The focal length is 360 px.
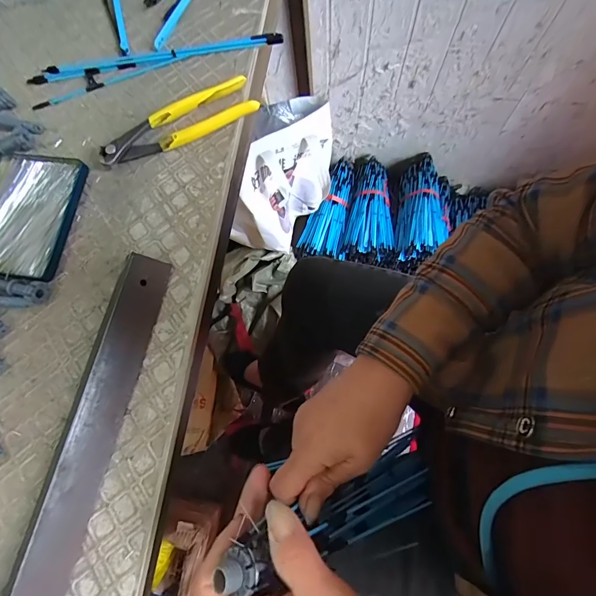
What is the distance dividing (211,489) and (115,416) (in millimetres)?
806

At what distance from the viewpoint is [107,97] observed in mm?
391

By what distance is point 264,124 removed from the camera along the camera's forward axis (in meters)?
0.760

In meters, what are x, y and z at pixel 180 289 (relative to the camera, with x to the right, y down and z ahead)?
(-0.107, -0.008, 0.326)

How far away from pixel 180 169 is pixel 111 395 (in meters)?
0.221

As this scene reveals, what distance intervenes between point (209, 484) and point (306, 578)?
90.3cm

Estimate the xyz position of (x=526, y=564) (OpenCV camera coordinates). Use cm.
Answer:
(13.9, 16.3, 21.7)

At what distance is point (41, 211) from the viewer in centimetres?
35.5

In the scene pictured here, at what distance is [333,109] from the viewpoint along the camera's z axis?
88.4 cm

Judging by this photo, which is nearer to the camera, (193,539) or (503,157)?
(193,539)

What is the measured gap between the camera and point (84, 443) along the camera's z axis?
28.0cm

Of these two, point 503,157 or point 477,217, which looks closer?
point 477,217

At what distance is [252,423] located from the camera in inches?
36.21

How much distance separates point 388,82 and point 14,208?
0.741 meters

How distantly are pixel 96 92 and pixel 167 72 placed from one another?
3.25 inches

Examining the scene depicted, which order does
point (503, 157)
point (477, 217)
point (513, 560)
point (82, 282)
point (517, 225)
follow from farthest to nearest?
point (503, 157) > point (82, 282) > point (477, 217) > point (517, 225) > point (513, 560)

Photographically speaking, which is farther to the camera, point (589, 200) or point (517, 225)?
point (517, 225)

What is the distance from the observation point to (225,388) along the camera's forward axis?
39.42 inches

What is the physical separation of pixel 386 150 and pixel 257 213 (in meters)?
0.446

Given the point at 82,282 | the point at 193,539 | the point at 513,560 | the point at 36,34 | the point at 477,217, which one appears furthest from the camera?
the point at 193,539

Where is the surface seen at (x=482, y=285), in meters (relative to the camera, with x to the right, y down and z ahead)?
(0.144, -0.010, 0.277)

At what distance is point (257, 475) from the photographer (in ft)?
0.838

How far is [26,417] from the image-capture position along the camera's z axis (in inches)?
12.14
